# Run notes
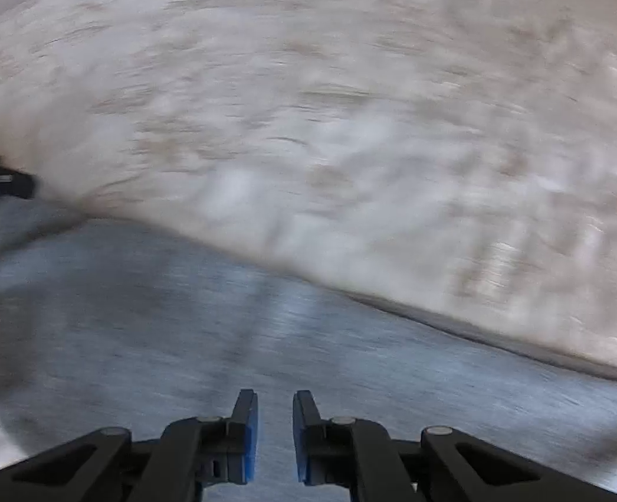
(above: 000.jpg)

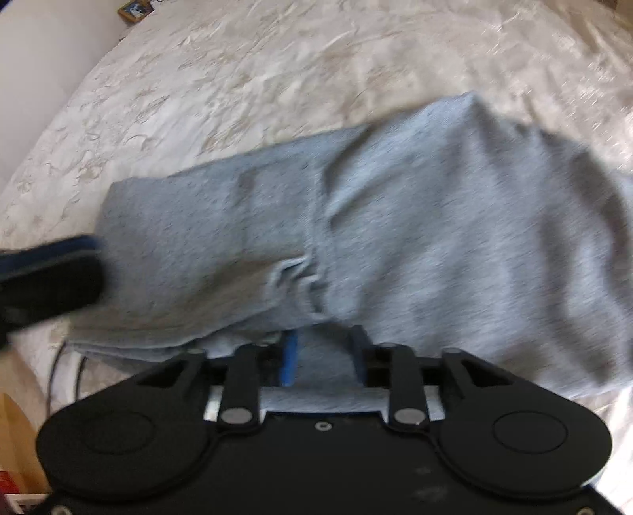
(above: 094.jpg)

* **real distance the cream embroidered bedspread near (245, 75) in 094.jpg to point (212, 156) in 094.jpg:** 14.4 cm
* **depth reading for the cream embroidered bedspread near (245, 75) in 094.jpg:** 30.5 cm
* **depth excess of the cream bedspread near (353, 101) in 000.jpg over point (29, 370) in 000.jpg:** 12.3 cm
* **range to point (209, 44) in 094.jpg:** 37.4 cm
